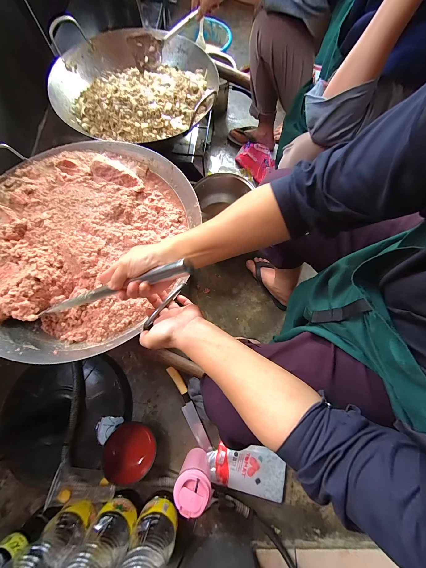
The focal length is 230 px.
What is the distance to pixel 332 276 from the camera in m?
0.426

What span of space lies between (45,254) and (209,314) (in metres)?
0.503

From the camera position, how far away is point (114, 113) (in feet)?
2.354

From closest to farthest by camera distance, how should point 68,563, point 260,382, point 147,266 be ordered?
point 260,382
point 147,266
point 68,563

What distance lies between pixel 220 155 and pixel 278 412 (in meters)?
1.063

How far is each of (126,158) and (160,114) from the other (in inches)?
7.47

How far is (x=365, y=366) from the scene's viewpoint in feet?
1.108

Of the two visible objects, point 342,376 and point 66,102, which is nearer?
point 342,376

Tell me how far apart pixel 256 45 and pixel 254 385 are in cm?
99.5

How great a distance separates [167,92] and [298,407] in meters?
0.932

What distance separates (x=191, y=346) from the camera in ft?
1.010

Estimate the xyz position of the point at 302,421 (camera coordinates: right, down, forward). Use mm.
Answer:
(99, 153, 251)

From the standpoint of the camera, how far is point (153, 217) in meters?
0.605

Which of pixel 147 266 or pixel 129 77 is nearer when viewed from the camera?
pixel 147 266

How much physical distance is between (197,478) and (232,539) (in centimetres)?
27.6

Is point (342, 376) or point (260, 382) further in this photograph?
point (342, 376)

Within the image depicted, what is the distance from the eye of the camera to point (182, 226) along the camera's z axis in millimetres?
609

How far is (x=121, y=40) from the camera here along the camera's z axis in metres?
0.767

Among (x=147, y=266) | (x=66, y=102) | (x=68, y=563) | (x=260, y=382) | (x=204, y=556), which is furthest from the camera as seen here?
(x=66, y=102)

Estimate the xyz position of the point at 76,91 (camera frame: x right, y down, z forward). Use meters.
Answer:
(-0.481, -0.676, 0.792)

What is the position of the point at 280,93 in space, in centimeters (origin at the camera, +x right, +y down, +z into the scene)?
(23.9, -67.7, 80.2)

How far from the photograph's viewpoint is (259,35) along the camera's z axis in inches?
27.25

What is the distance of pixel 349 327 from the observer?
36.8cm
